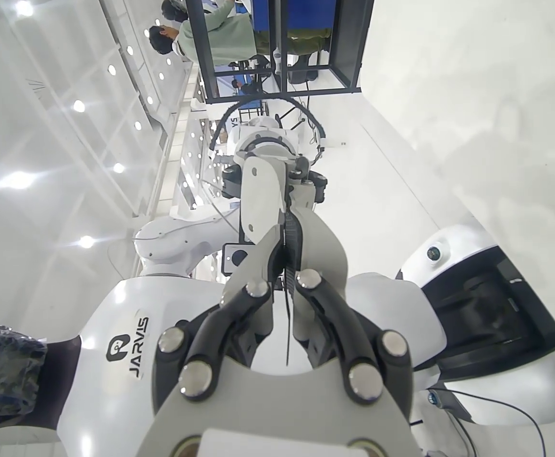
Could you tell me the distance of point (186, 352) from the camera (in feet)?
0.228

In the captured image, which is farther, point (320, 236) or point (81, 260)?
point (81, 260)

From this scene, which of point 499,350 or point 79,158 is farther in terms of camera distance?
point 79,158

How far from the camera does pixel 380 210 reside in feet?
5.180

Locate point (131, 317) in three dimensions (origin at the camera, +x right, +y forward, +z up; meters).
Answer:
(-0.195, 0.305, -0.121)

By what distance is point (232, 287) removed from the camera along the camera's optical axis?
93 millimetres

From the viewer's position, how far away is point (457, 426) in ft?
3.329

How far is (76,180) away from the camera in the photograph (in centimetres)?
349.1

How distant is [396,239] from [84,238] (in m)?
4.410

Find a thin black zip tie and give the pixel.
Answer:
(289, 317)

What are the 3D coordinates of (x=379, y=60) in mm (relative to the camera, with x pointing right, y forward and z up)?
(200, 429, 327)

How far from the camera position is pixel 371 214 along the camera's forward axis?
1694 mm

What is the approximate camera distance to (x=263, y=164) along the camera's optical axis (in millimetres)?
186

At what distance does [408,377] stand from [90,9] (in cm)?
647.5

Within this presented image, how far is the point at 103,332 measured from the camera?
0.987 feet

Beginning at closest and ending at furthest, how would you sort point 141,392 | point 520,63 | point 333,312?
point 333,312, point 520,63, point 141,392

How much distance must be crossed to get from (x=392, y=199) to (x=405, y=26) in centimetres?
122.8

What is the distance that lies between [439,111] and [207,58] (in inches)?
40.35
